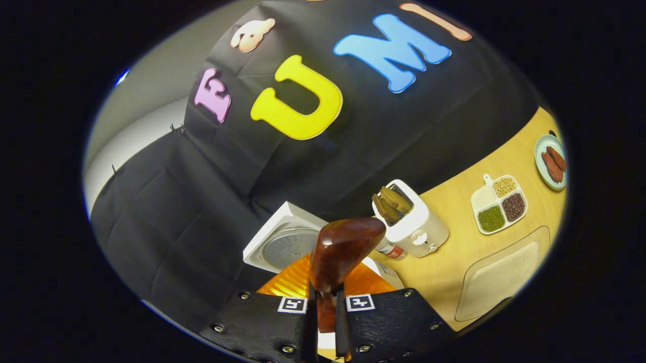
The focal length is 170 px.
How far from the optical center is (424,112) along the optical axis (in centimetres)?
40.8

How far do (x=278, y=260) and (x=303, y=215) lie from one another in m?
0.15

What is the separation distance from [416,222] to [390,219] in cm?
7.2

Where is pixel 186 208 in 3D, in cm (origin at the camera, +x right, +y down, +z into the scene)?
(-75.1, 14.6, 63.8)

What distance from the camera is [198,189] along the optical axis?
713 millimetres

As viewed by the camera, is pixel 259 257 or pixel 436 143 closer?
pixel 259 257

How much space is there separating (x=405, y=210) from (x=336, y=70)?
51.2 centimetres

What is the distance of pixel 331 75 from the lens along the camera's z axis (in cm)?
41.2

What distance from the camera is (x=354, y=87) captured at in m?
0.42

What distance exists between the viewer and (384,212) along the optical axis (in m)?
0.37

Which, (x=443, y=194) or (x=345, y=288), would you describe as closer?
(x=345, y=288)

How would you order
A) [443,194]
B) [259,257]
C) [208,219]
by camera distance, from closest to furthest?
1. [259,257]
2. [443,194]
3. [208,219]

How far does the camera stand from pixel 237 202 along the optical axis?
75.2cm

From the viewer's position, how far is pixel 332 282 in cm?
7.8

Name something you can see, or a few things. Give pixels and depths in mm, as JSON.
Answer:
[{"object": "chopstick holder", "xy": [411, 219], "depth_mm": 318}]

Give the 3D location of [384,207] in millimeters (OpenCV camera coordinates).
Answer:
(150, 64, 385)

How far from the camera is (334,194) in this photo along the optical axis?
691 millimetres

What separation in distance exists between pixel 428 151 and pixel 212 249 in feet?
3.72
